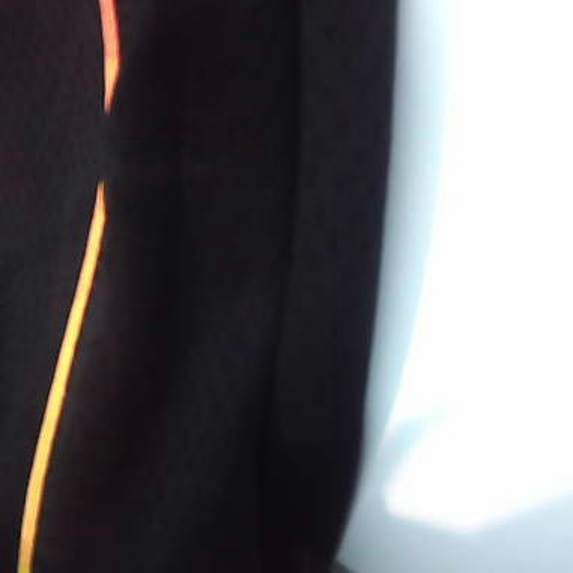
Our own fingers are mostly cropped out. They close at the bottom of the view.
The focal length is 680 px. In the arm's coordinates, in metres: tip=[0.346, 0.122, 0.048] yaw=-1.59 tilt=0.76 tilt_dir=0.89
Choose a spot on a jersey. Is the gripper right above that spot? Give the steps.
Jersey: at (44, 184)
Going straight down, the gripper lands at: (174, 538)
Offset right in the image ≈ -0.032 m
Offset up in the image ≈ 0.053 m
Image right, in the arm's axes = (cos(yaw), sin(yaw)) = (cos(-1.59), sin(-1.59)) = (-0.019, -1.000)
Image up, in the arm's axes = (-sin(yaw), cos(yaw)) = (1.000, -0.019)
Move = offset right × image right + offset up × image up = -0.032 × (-0.019, -1.000) + 0.053 × (1.000, -0.019) = (0.054, 0.031) m
New position = tip + move = (0.346, 0.122) + (0.054, 0.031) = (0.400, 0.153) m
Distance to move = √(0.054² + 0.031²) = 0.062 m
Lined up (within 0.02 m)? 0.062 ≥ 0.02, so no
